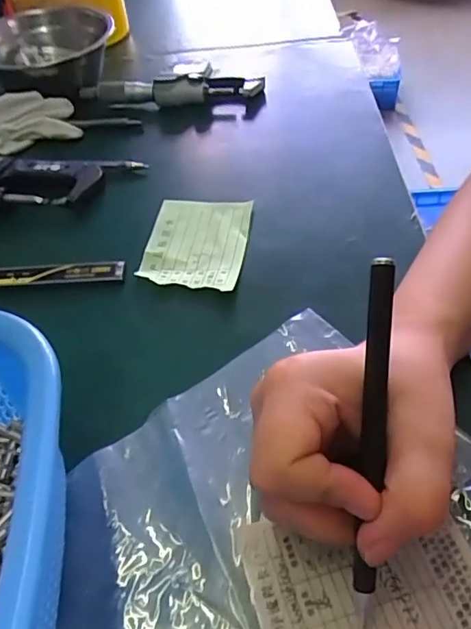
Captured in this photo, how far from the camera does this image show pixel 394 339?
21.8 cm

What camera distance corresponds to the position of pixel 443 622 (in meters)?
0.19

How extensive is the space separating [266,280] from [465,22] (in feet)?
7.68

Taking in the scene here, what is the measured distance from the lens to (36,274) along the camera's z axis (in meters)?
0.34

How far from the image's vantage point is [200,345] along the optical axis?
0.986 feet

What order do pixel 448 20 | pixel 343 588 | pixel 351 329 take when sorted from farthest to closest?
1. pixel 448 20
2. pixel 351 329
3. pixel 343 588

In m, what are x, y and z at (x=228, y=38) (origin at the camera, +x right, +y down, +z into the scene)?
(-0.019, -0.929, 1.886)

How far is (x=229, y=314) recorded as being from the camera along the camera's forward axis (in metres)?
0.31

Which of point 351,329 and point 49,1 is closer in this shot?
point 351,329

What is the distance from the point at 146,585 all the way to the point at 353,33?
2.01 metres

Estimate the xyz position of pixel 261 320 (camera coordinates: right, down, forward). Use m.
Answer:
(0.015, 0.004, 0.308)

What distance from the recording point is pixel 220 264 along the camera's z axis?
0.34 m

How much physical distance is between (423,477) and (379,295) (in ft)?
0.21

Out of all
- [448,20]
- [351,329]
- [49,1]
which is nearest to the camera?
[351,329]

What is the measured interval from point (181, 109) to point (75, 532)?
366mm

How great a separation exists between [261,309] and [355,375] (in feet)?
0.41

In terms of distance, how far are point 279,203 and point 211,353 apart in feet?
0.46

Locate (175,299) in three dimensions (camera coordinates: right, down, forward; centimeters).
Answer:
(-3.6, -0.9, 32.2)

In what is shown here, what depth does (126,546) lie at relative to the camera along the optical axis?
0.22 metres

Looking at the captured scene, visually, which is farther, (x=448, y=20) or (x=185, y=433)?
(x=448, y=20)

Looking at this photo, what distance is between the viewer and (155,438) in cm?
25.3

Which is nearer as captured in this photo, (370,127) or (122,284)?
(122,284)

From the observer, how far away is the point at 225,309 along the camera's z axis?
31.1 cm
